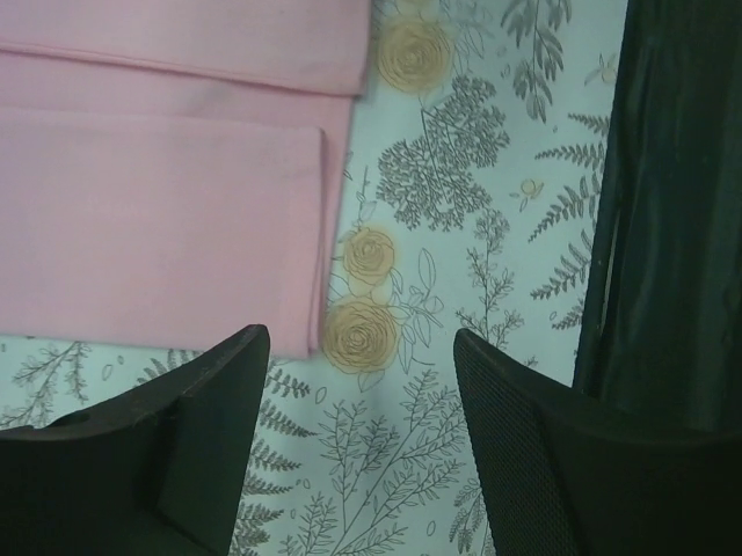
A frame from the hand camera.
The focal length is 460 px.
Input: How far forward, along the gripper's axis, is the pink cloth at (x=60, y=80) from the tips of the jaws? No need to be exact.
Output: About 6 inches, forward only.
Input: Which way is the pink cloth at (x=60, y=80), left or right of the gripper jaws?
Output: Left, as far as I can tell.
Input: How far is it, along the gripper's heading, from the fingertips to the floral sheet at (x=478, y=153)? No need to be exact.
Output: Roughly 5 inches ahead of the tips.
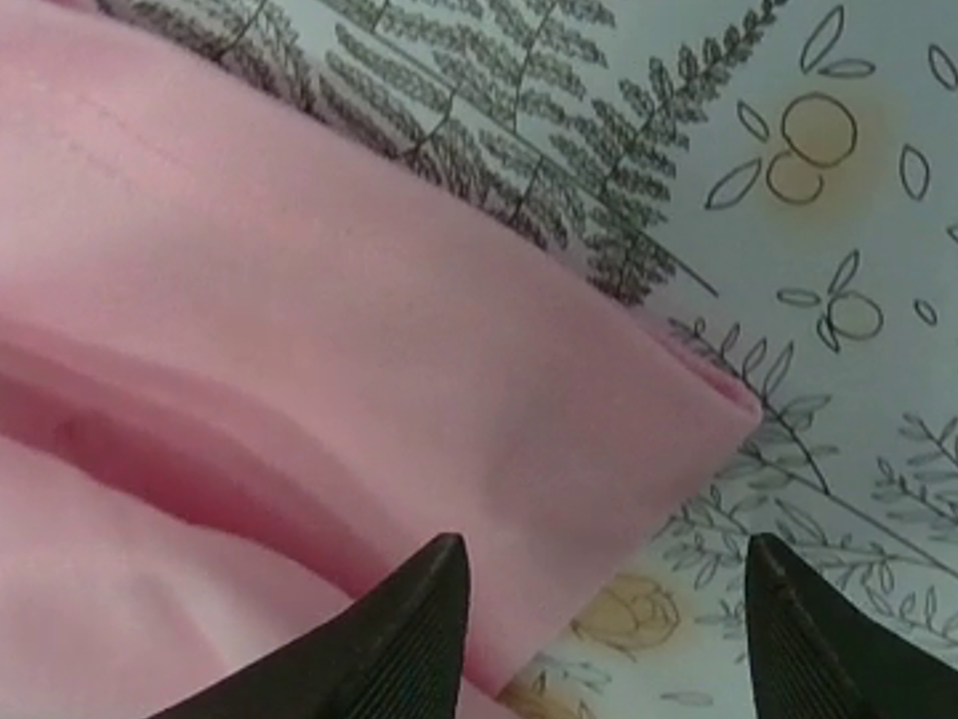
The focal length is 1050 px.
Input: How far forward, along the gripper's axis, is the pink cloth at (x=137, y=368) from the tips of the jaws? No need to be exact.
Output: About 1 inch, forward only.
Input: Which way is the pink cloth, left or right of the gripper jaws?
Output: Left, as far as I can tell.
